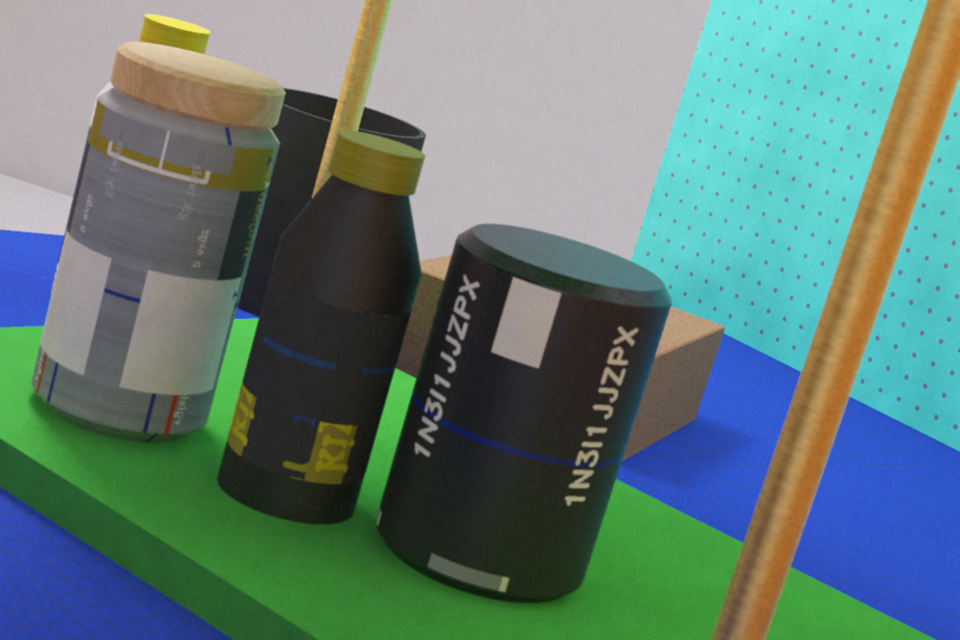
Along the camera's viewing axis, the spot at (293,83) is 169 inches out.
The depth of the spot at (535,501) is 23 inches.
The picture puts the jar near (158,243) at a depth of 24 inches.
In this photo, of the spot at (609,538) and the can near (521,413), the one closer to the camera is the can near (521,413).
Looking at the spot at (401,389) and the bottle near (328,338), what sits nearer the lens is the bottle near (328,338).
